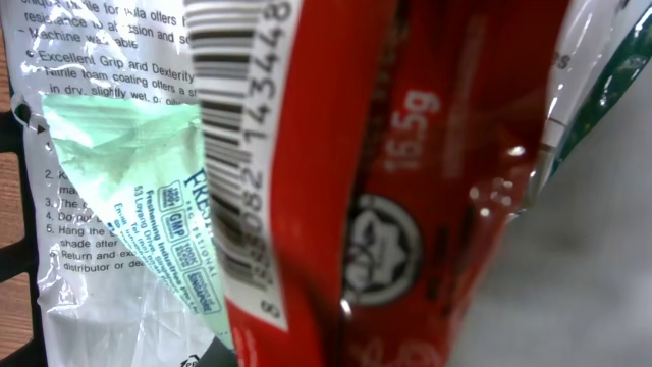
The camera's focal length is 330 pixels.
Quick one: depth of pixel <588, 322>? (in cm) 10
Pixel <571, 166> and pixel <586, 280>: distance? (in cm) 3
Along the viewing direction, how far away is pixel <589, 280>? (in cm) 9
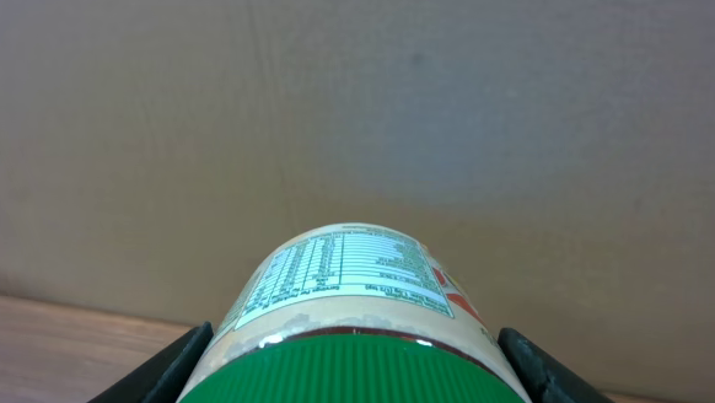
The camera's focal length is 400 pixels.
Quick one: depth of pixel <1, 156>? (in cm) 29
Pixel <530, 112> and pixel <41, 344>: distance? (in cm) 41
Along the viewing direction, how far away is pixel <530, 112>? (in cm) 18
